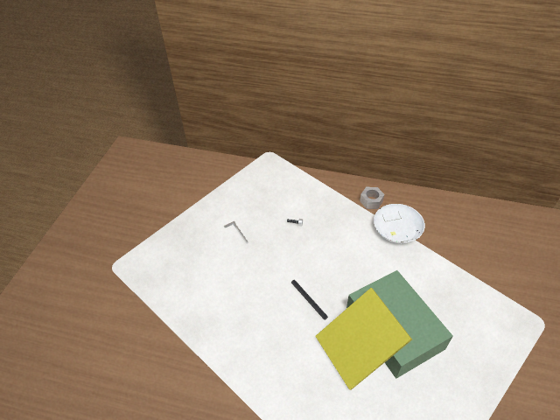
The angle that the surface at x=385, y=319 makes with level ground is 35°.
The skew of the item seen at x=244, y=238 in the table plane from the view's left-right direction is 59°.
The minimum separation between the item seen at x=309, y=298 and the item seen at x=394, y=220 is 5.7 in.
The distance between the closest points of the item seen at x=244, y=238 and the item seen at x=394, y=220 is 7.5 in.
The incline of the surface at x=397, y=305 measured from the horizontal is 0°.
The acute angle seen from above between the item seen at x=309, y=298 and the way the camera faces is 35°.
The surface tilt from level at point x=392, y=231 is 0°.
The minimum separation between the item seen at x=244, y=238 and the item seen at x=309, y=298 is 3.7 in.
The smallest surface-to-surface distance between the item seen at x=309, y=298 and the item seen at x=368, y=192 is 6.9 in.
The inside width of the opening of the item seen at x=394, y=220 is 2.9 in.
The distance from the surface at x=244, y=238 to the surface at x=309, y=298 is 5.6 in.
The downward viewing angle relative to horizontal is 49°.
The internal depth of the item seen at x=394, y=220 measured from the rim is 0.5 in.
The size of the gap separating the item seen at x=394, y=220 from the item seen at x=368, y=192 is 0.4 in.
